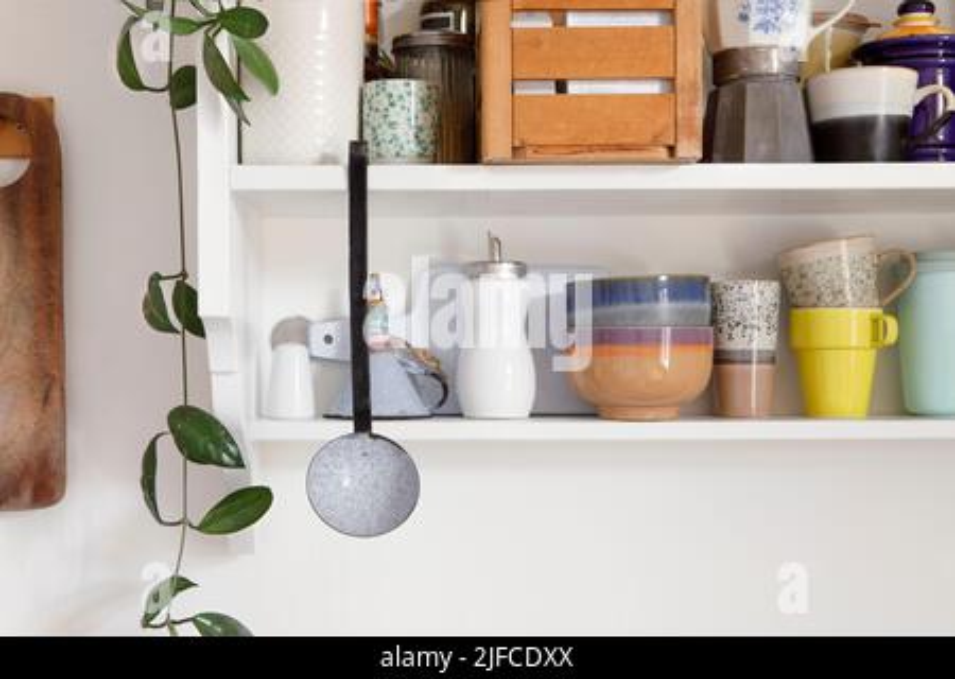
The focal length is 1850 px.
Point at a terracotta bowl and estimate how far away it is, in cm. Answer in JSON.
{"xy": [644, 370], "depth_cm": 157.1}
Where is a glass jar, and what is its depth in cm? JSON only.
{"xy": [450, 83], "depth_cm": 162.3}
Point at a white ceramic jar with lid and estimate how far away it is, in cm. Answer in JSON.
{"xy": [495, 340], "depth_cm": 161.7}
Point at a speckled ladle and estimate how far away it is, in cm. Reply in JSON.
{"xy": [361, 457], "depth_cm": 155.1}
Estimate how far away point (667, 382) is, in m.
1.571
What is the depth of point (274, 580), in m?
1.731
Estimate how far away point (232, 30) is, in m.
1.497
